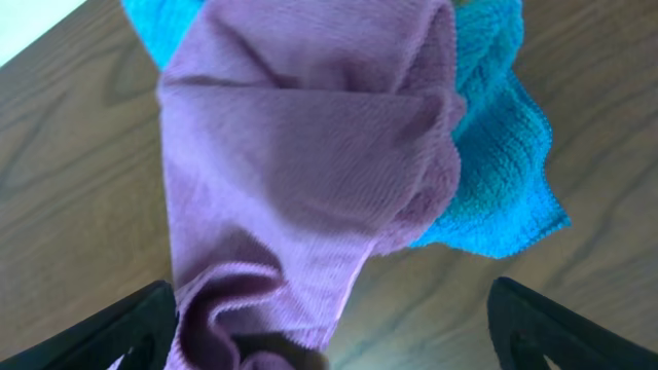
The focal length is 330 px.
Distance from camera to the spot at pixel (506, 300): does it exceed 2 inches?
Yes.
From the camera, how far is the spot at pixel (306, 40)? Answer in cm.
Close to 13.5 centimeters.
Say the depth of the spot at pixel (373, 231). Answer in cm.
Maybe 13.3 centimeters.
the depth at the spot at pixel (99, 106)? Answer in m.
Maybe 0.259 meters.
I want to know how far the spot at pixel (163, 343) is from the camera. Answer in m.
0.092 meters from the camera.
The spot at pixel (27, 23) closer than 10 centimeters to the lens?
No.
